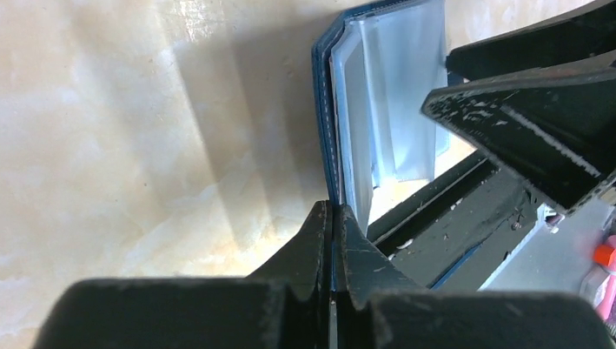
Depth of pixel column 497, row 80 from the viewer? About 6.0 in.
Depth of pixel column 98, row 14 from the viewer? About 4.9 in.
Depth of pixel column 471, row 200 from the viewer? About 12.4 in.
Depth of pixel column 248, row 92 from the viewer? About 6.4 in.
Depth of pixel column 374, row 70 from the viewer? About 7.3 in.
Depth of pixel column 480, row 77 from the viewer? About 8.2 in.
